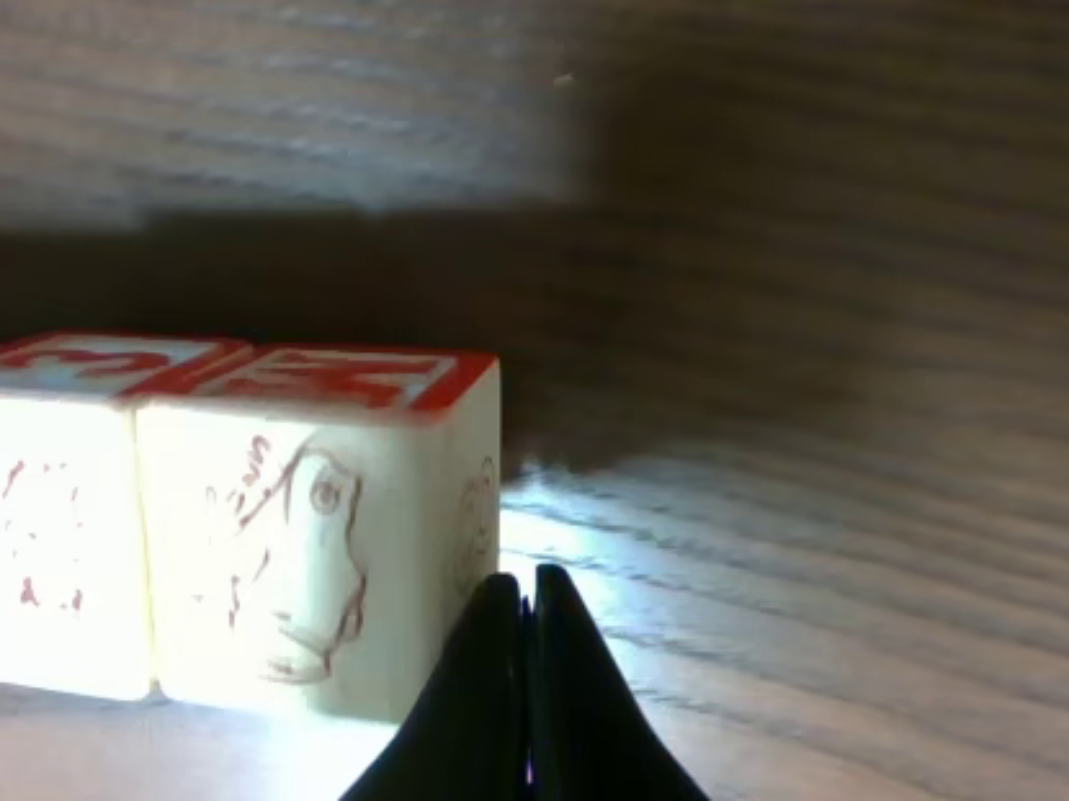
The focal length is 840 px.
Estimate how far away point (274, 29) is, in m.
0.101
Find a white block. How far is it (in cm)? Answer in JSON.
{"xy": [320, 482], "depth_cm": 8.1}
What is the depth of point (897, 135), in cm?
9.6
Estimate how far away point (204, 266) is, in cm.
11.1
